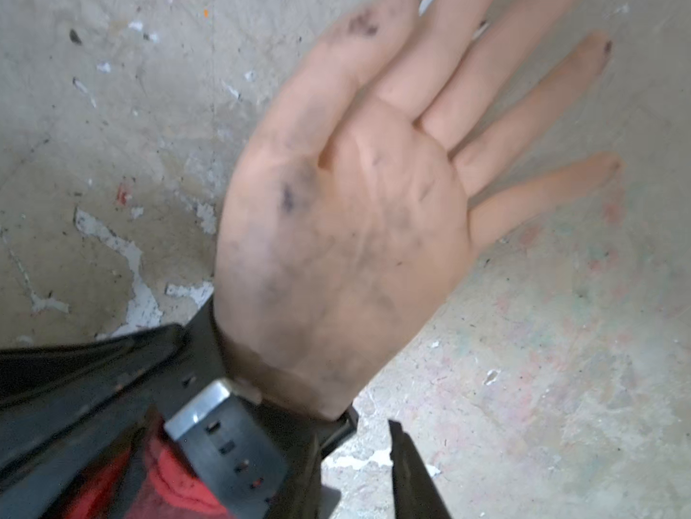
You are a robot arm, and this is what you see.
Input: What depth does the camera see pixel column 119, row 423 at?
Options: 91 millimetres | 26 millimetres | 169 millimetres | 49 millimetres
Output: 91 millimetres
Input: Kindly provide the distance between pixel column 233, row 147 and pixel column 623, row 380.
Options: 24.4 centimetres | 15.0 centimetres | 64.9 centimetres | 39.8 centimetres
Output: 24.4 centimetres
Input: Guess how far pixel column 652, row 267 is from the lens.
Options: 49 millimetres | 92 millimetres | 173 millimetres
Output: 173 millimetres
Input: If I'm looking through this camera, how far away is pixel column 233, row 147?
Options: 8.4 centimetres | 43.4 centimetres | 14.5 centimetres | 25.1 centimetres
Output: 14.5 centimetres
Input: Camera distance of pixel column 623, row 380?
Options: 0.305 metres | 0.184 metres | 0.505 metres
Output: 0.184 metres
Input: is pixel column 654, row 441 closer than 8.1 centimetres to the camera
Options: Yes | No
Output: No
